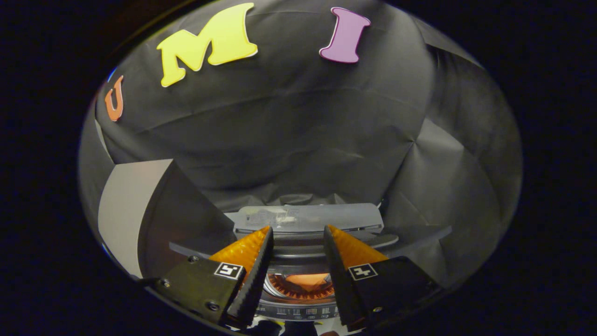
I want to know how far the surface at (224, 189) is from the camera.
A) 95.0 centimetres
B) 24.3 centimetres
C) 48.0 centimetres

A) 95.0 centimetres

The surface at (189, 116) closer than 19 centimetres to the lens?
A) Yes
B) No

B) No

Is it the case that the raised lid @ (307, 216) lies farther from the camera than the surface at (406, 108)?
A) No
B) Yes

A) No

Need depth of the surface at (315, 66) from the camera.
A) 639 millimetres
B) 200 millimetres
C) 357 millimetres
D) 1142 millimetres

C) 357 millimetres

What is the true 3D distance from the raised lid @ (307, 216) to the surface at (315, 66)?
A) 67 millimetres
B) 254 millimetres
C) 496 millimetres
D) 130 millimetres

C) 496 millimetres

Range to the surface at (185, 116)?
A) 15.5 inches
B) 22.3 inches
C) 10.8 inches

A) 15.5 inches

